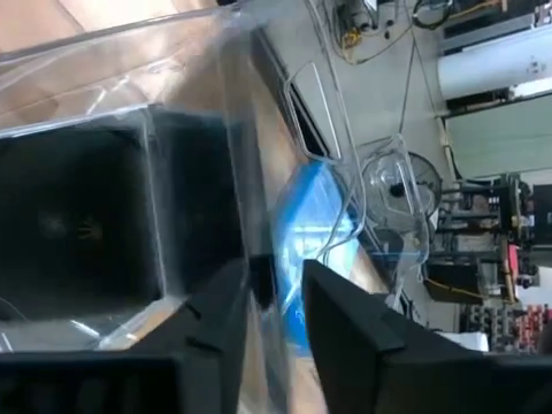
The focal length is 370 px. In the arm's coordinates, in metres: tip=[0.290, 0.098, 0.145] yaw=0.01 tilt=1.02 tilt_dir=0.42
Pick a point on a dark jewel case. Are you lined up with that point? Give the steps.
Dark jewel case: pixel (45, 223)
Going straight down, the gripper lands at: (26, 247)
Offset right in the image ≈ 0.010 m
Offset up in the image ≈ 0.013 m
Image right, in the arm's axes = (cos(yaw), sin(yaw)) = (cos(0.01), sin(0.01)) = (1.000, 0.010)
Image up, in the arm's axes = (-sin(yaw), cos(yaw)) = (-0.010, 1.000)
Move = offset right * image right + offset up * image up = 0.010 * (1.000, 0.010) + 0.013 * (-0.010, 1.000) = (0.010, 0.013) m
Target = tip + move = (0.290, 0.098) + (0.010, 0.013) = (0.300, 0.111) m
Distance to move = sqrt(0.010^2 + 0.013^2) = 0.016 m
Lined up (within 0.02 m)? 0.016 < 0.02, so yes
